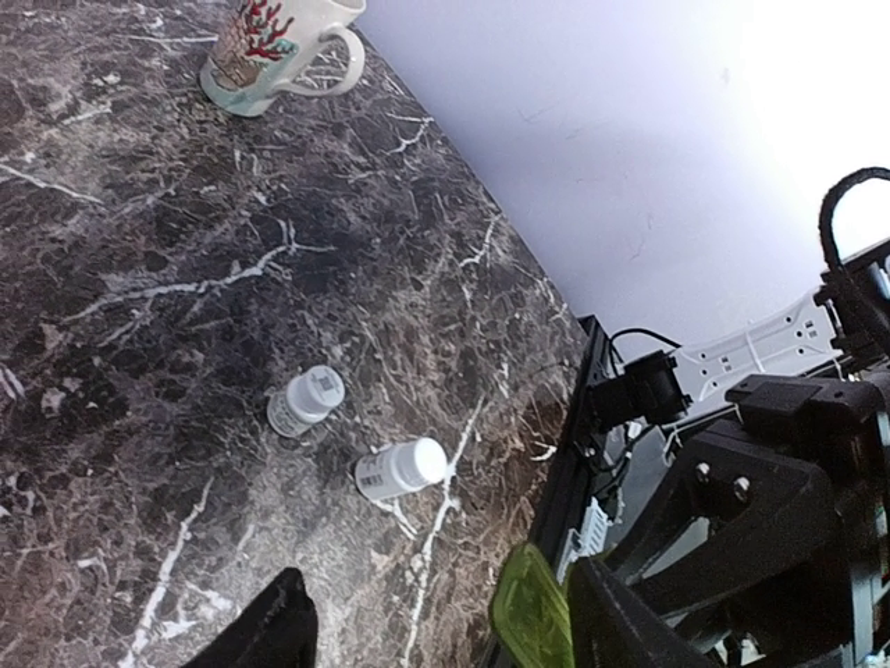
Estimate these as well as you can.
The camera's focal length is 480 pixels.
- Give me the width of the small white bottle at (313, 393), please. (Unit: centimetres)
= 2.9
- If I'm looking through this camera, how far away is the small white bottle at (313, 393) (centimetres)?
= 25.6
